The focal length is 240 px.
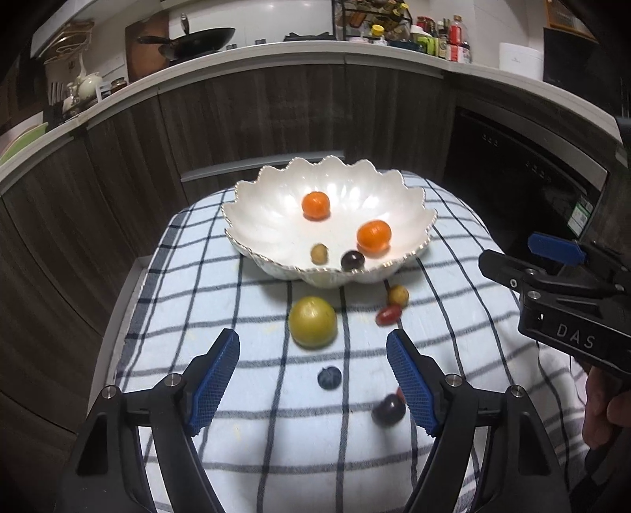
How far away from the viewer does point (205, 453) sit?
0.504 ft

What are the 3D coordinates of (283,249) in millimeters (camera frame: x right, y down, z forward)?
(-40, -27, 331)

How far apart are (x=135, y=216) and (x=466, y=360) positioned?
1.117 meters

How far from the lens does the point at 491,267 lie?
4.77 inches

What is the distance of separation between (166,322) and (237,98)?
670 millimetres

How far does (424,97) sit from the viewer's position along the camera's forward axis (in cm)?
61.0

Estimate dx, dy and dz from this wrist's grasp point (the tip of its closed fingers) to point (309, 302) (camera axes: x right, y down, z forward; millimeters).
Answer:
(-2, -4, 94)

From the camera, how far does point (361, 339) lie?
0.781 ft

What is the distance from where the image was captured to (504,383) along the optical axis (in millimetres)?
174

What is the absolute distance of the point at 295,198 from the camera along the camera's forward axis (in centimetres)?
40.4

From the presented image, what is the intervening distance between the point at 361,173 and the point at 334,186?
0.175 ft

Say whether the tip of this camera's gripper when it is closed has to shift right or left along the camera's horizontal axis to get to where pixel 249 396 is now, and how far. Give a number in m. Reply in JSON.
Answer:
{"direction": "left", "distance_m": 0.058}

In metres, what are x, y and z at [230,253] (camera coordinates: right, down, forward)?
(-0.117, -0.022, 0.335)

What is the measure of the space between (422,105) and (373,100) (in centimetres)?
18.9

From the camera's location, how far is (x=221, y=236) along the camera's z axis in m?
0.363

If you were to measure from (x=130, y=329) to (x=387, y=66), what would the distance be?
0.902 m

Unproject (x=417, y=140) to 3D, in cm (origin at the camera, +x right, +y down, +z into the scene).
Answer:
(38.5, -47.0, 73.6)

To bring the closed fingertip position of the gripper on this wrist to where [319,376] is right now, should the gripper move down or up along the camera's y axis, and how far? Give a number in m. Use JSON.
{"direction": "down", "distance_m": 0.061}

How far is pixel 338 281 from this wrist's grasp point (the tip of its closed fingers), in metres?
0.110

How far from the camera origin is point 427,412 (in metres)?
0.062

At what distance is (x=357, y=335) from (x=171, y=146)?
81.4 cm

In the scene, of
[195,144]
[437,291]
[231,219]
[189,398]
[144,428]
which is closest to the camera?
[189,398]

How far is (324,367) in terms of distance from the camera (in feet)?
0.718

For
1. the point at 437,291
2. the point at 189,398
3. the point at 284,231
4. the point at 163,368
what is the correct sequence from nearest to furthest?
the point at 189,398 → the point at 163,368 → the point at 437,291 → the point at 284,231

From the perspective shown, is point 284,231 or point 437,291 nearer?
point 437,291

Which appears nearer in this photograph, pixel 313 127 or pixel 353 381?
pixel 353 381
